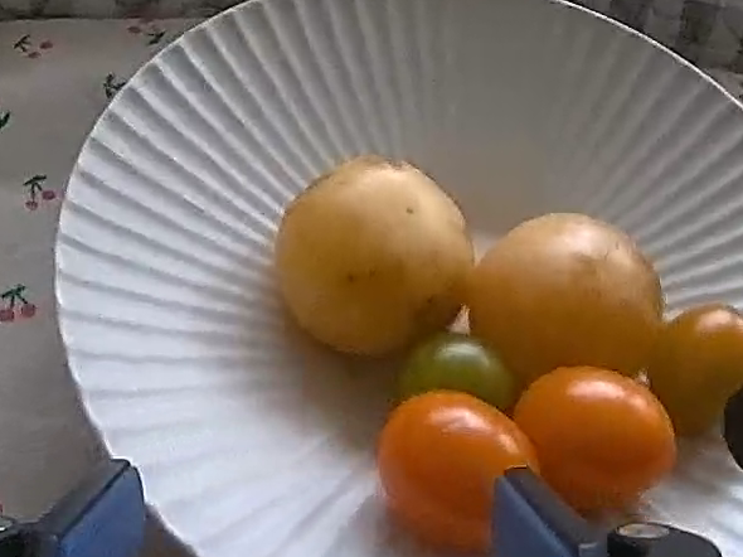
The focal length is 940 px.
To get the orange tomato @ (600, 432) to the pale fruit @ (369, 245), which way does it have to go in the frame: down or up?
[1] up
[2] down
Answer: [1]
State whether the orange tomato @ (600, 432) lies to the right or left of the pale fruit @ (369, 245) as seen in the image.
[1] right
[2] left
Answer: [1]
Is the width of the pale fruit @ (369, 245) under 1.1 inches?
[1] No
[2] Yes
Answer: [1]
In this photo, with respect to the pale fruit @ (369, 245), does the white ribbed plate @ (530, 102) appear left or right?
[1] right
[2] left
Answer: [1]
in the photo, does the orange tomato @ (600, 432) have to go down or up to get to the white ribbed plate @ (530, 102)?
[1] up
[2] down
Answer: [1]
